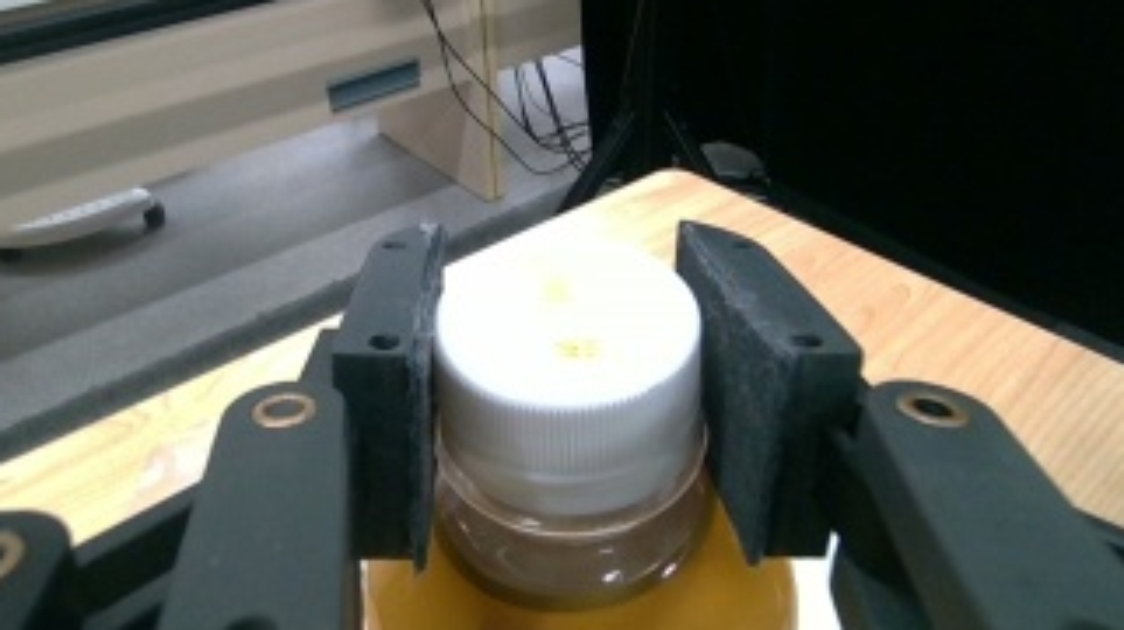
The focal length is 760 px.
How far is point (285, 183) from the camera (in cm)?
207.6
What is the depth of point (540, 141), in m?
2.007
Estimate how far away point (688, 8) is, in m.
1.526
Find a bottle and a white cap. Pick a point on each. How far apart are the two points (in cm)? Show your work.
Bottle: pixel (586, 568), depth ≈ 8.1 cm
White cap: pixel (569, 323), depth ≈ 8.8 cm
Difference across the image ≈ 2.6 cm
Depth difference = 8.8 - 8.1 = 0.7 cm
Total distance = √(difference across the image² + depth difference²) = √(2.6² + 0.7²) = 2.7 cm
